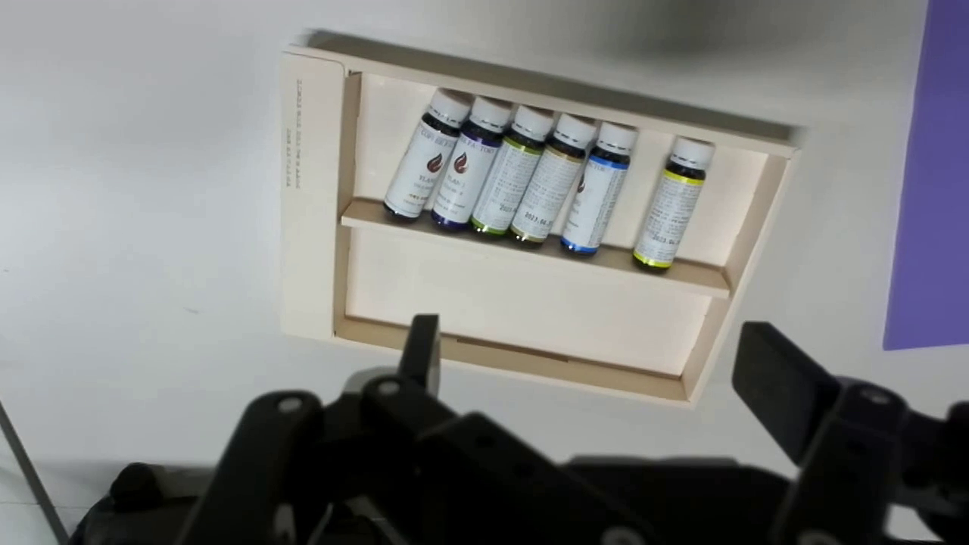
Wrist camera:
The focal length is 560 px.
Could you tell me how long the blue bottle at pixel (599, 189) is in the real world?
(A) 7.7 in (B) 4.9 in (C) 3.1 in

(C) 3.1 in

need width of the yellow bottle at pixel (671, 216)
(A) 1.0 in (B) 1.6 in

(A) 1.0 in

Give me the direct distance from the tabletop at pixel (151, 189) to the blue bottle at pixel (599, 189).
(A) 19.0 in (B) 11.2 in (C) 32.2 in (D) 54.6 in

(B) 11.2 in

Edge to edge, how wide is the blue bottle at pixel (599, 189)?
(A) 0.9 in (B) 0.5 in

(A) 0.9 in

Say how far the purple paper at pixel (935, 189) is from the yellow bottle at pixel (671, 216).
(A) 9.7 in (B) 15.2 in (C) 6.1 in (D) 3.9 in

(C) 6.1 in

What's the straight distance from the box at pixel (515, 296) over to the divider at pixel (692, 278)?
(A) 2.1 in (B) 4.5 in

(B) 4.5 in

